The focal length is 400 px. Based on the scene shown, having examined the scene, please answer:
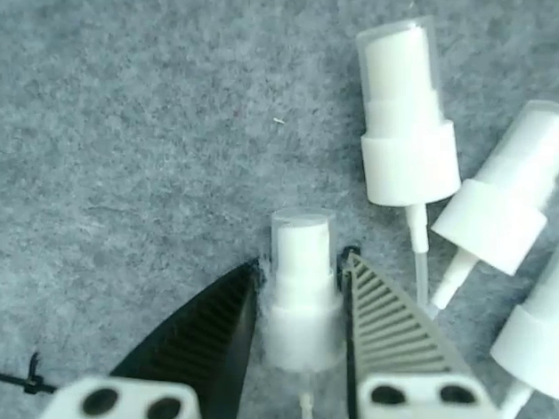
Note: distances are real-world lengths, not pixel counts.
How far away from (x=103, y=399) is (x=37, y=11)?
9.9 cm

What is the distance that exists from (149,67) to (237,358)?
0.080m

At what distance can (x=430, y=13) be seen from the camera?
101mm

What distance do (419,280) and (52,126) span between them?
0.376 ft

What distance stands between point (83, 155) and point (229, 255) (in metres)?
0.051

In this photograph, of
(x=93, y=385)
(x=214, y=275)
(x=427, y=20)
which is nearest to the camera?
(x=93, y=385)

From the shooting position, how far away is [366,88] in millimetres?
98

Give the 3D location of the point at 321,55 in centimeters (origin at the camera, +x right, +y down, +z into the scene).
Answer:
(1.1, -4.0, 10.5)

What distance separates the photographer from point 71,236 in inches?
4.81

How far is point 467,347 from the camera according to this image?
124mm

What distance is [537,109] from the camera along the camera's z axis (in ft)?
0.325

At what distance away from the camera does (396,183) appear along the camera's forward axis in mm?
94

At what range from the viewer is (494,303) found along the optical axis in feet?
0.392

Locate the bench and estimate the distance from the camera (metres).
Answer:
[113, 130], 0.113 metres

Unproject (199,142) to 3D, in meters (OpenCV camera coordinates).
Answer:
(-0.022, -0.019, 0.113)

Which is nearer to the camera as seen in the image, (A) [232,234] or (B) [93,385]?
(B) [93,385]

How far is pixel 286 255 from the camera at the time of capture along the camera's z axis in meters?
0.106

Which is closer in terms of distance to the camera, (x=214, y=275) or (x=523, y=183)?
(x=523, y=183)
